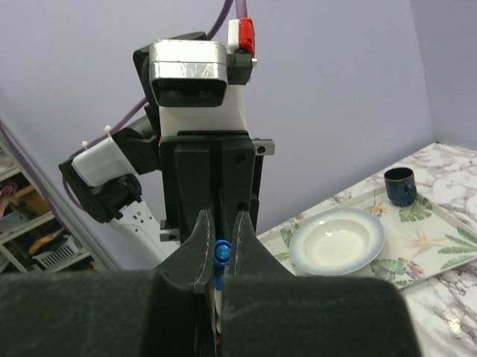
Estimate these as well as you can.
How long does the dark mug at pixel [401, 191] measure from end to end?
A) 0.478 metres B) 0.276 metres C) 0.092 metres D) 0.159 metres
C)
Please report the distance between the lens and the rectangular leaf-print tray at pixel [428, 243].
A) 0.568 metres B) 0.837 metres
A)
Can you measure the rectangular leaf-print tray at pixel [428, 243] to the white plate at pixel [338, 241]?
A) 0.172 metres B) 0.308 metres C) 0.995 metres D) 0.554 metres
A)
